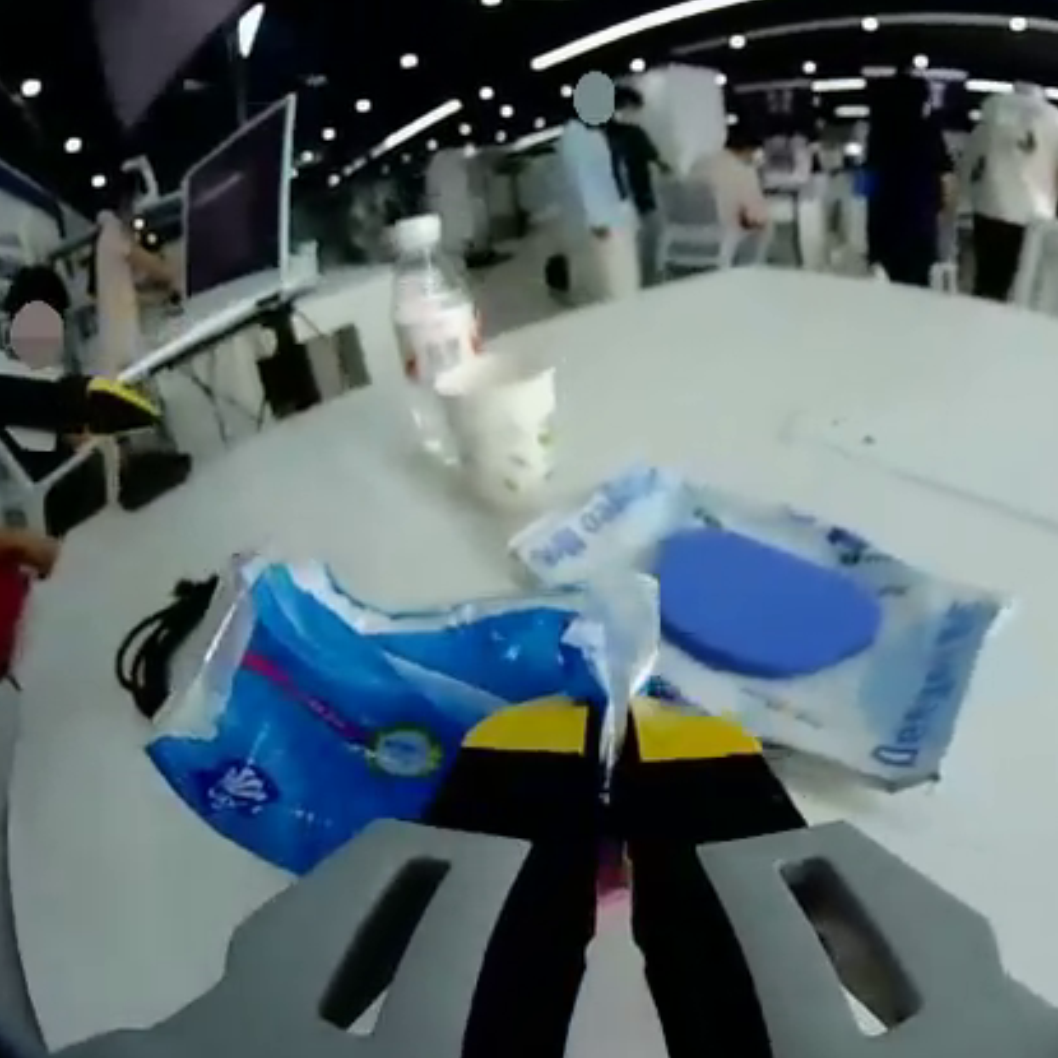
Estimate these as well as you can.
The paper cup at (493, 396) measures 5.6 cm across.
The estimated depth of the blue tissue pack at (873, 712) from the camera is 15.7 cm.
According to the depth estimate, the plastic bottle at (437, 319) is 33.5 cm from the camera.
